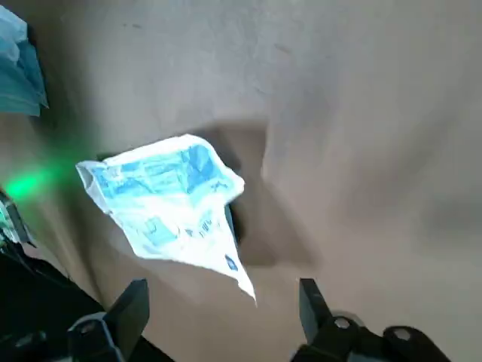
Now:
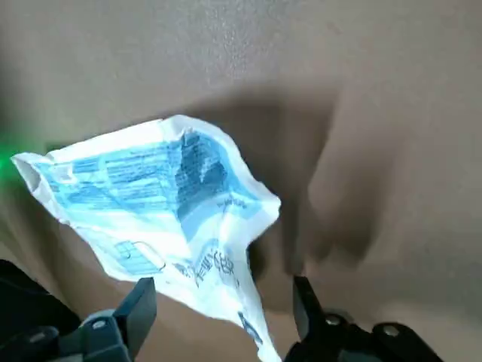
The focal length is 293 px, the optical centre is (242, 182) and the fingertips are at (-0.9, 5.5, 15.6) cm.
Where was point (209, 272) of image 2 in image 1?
[208, 232]
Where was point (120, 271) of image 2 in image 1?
[145, 247]
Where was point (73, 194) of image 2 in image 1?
[119, 187]
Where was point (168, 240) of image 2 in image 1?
[182, 212]
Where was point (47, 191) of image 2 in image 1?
[96, 189]
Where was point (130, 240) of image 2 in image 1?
[157, 216]
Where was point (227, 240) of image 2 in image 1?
[217, 209]
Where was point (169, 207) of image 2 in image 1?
[182, 188]
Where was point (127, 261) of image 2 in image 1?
[154, 234]
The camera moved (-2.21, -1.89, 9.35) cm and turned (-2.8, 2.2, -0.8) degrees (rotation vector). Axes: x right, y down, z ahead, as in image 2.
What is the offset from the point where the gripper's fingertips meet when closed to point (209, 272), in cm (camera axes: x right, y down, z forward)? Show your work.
Same point in image 1: (208, 232)
Lens distortion: small
Corrected for the turn = (208, 232) rotated by (2.8, -2.2, 0.8) degrees = (196, 217)
Shift in y = 217 - 272 = -55 px
Pixels from centre = 217 - 182 = 35 px
Depth = (focal length * move down - pixels from centre * move ahead) / shift = (293 * (-1.89) - 35 * 9.35) / (-55) = (-553.77 - 327.25) / (-55) = -881.02 / (-55) = 16.0 cm
Right of the camera = (x - centre x) * depth / focal length = (209 - 242) * 16.0 / 293 = -1.8 cm
Down from the camera = (y - centre y) * depth / focal length = (272 - 182) * 16.0 / 293 = 4.9 cm
Offset = (right, down, depth) - fingertips = (-1.8, 4.9, 16.0) - (-0.9, 5.5, 15.6) = (-0.9, -0.6, 0.4) cm
Would closing now pinch that exact spot? yes
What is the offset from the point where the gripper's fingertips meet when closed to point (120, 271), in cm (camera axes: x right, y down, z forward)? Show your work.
Same point in image 1: (145, 247)
Lens distortion: small
Corrected for the turn = (145, 247) rotated by (2.8, -2.2, 0.8) degrees = (133, 231)
Shift in y = 231 - 271 = -40 px
Pixels from centre = 231 - 182 = 49 px
Depth = (focal length * move down - pixels from centre * move ahead) / shift = (293 * (-1.89) - 49 * 9.35) / (-40) = (-553.77 - 458.15) / (-40) = -1011.92 / (-40) = 25.3 cm
Right of the camera = (x - centre x) * depth / focal length = (120 - 242) * 25.3 / 293 = -10.5 cm
Down from the camera = (y - centre y) * depth / focal length = (271 - 182) * 25.3 / 293 = 7.7 cm
Offset = (right, down, depth) - fingertips = (-10.5, 7.7, 25.3) - (-0.9, 5.5, 15.6) = (-9.6, 2.2, 9.7) cm
Would closing now pinch that exact spot? no
